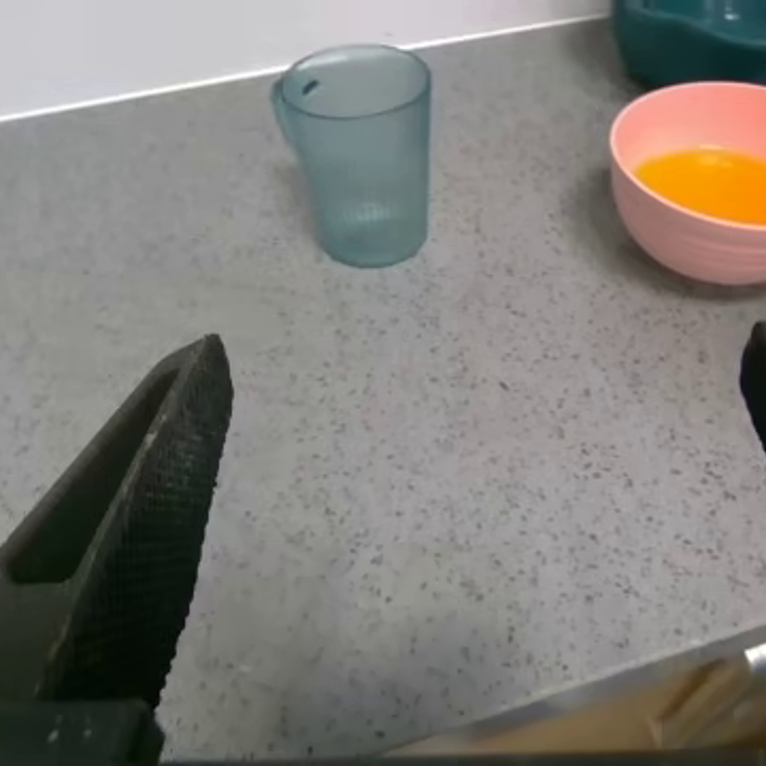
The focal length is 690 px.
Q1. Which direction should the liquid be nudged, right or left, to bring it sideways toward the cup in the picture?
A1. left

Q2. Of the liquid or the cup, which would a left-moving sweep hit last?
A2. the cup

